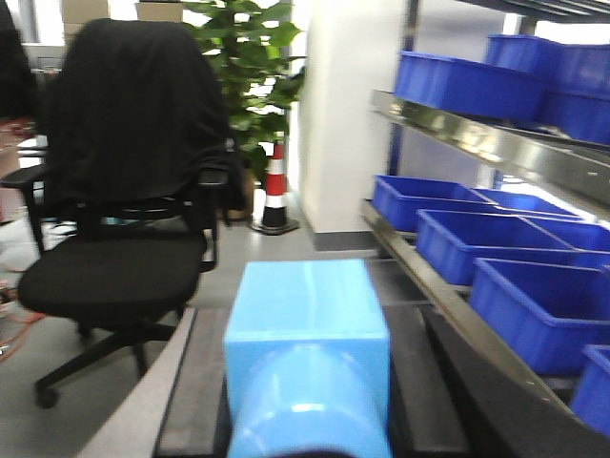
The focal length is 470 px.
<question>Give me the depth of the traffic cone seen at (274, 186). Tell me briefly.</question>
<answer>The camera is 2.67 m from the traffic cone seen at (274, 186).</answer>
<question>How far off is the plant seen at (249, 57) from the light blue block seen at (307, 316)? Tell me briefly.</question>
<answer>It comes to 2.48 m.</answer>
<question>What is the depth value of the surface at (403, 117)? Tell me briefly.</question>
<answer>Its depth is about 1.86 m.</answer>
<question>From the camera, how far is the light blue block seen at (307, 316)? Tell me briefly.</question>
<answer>About 0.09 m.</answer>
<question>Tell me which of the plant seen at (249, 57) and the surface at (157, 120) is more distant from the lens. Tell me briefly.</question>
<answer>The plant seen at (249, 57) sits farther back.</answer>
